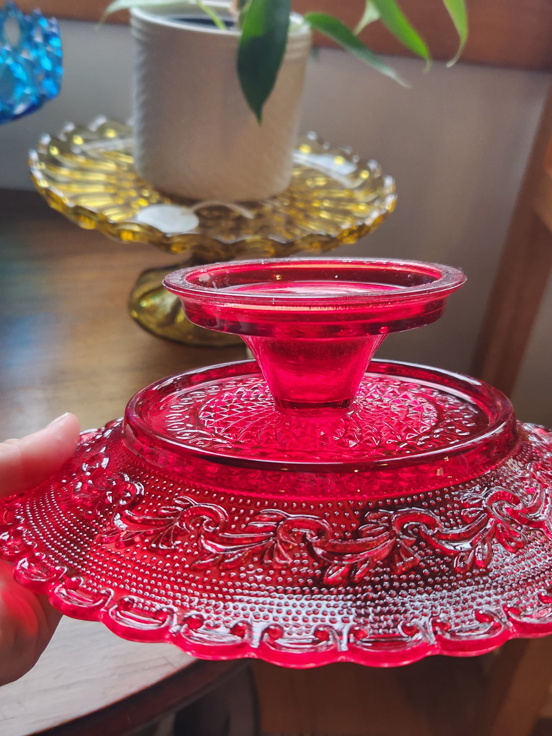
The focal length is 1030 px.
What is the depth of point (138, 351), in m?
0.654
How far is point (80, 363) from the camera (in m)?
0.635
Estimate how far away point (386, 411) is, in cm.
43.2
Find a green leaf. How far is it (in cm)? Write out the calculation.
Location: (351, 43)
Opposite edges: (308, 12), (409, 86)
Apparent size = sqrt((409 - 308)**2 + (86 - 12)**2) = 125 px
True size ~ 8.1 cm
Distance from the camera = focal length * true size / apparent size = 1030 * 8.1 / 125 = 66.7 cm
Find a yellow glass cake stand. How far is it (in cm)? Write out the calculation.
Location: (206, 228)
Opposite edges: (50, 204), (382, 219)
Apparent size = sqrt((382 - 50)**2 + (219 - 204)**2) = 332 px
True size ~ 22.3 cm
Distance from the camera = focal length * true size / apparent size = 1030 * 22.3 / 332 = 69.2 cm
